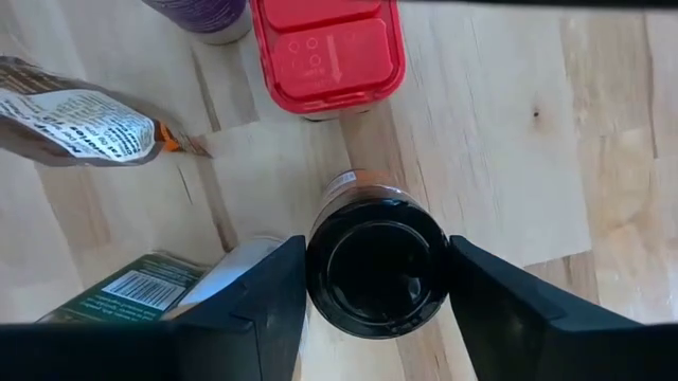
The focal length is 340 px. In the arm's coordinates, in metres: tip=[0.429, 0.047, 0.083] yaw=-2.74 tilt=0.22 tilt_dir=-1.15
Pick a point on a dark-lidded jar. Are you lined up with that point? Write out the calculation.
Dark-lidded jar: pixel (376, 266)
Spot straight below the gripper: (377, 250)
Gap right in the picture ≈ -0.002 m
Gap up in the picture ≈ 0.001 m
Picture right, in the arm's axes = (cos(yaw), sin(yaw)) = (cos(-2.74), sin(-2.74)) = (-0.920, -0.391)
Picture up, in the arm's axes = (-sin(yaw), cos(yaw)) = (0.391, -0.920)
Move = gap right × picture right + gap up × picture up = -0.002 × (-0.920, -0.391) + 0.001 × (0.391, -0.920) = (0.002, 0.000) m
Target = tip + move = (0.429, 0.047) + (0.002, 0.000) = (0.431, 0.047) m
Length of the move = √(0.002² + 0.000²) = 0.002 m
Lined up (within 0.02 m)? 0.002 < 0.02, so yes
